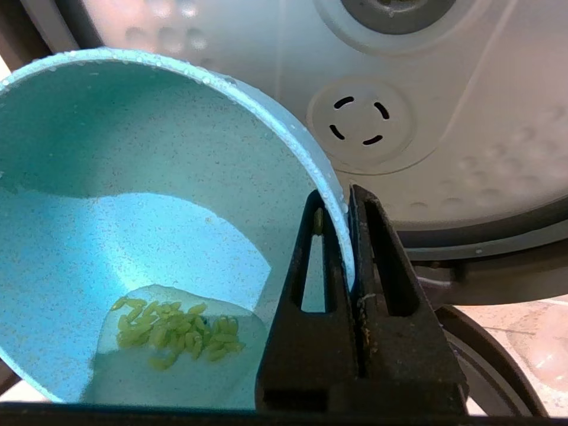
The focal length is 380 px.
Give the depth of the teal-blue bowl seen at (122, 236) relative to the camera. The depth is 17.1 centimetres.
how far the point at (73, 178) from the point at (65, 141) Close to 1.8 centimetres.
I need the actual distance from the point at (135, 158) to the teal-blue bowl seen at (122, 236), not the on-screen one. Roughly 3.7 centimetres in a straight line.
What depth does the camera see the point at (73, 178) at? Approximately 15.5 centimetres.
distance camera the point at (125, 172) About 15.9 centimetres.
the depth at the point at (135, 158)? Approximately 15.6 centimetres.
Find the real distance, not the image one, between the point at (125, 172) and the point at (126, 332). Estimated: 6.9 centimetres.
